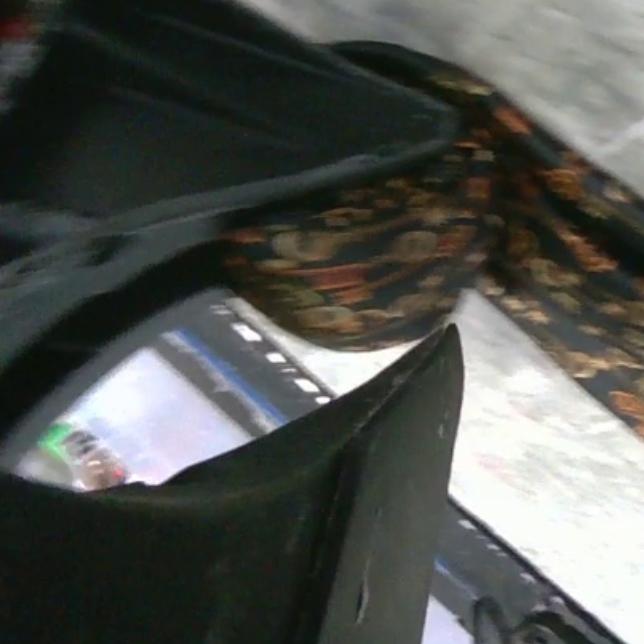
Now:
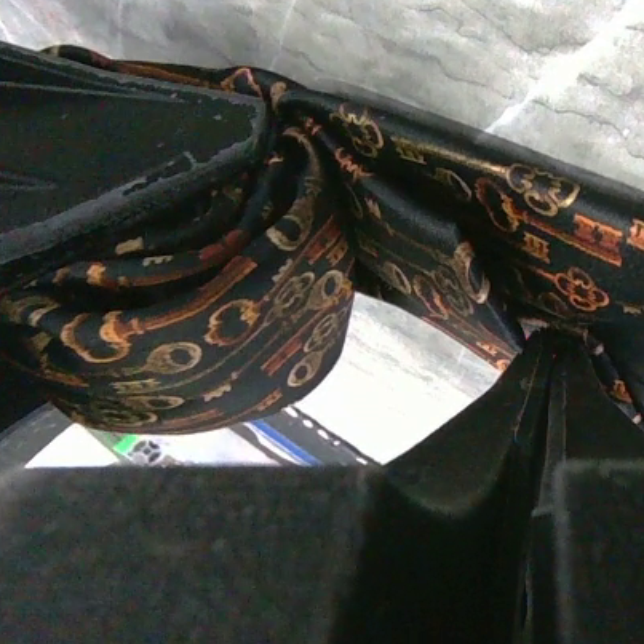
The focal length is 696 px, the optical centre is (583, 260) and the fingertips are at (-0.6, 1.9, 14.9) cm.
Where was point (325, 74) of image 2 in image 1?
[524, 58]
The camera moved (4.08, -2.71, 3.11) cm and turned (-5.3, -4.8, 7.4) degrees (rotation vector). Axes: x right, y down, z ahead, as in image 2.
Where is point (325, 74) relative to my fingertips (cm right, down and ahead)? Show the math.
In image 1: (524, 58)
Lens distortion: small
Corrected for the turn = (524, 58) rotated by (5.3, 4.8, -7.4) degrees = (551, -7)
Disparity in x = 551 - 325 = 226 px
Pixels from centre = 551 - 583 = -32 px
Depth = (focal length * move right - pixels from centre * move ahead) / disparity = (696 * 4.08 - (-32) * 3.11) / 226 = (2839.68 - (-99.52)) / 226 = 2939.2 / 226 = 13.0 cm
Right of the camera = (x - centre x) * depth / focal length = (325 - 583) * 13.0 / 696 = -4.8 cm
Down from the camera = (y - centre y) * depth / focal length = (74 - 260) * 13.0 / 696 = -3.5 cm
Offset = (right, down, depth) - fingertips = (-4.8, -3.5, 13.0) - (-0.6, 1.9, 14.9) = (-4.2, -5.4, -1.9) cm
Between the fingers? no
